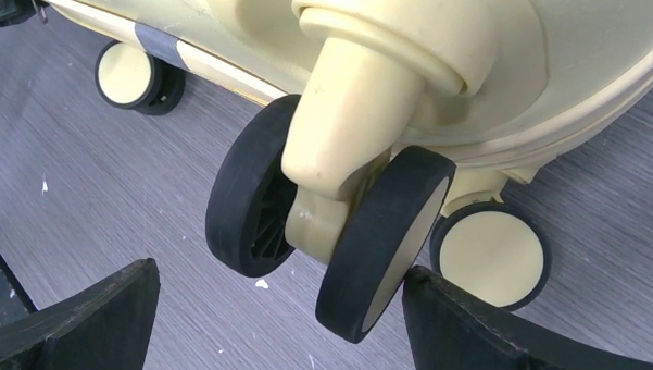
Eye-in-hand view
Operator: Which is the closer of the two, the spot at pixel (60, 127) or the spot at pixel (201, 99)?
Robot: The spot at pixel (201, 99).
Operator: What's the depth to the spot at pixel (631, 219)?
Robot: 251 millimeters.
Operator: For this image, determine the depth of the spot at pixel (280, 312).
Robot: 326 millimeters.
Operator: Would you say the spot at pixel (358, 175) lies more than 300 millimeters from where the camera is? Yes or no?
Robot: No.
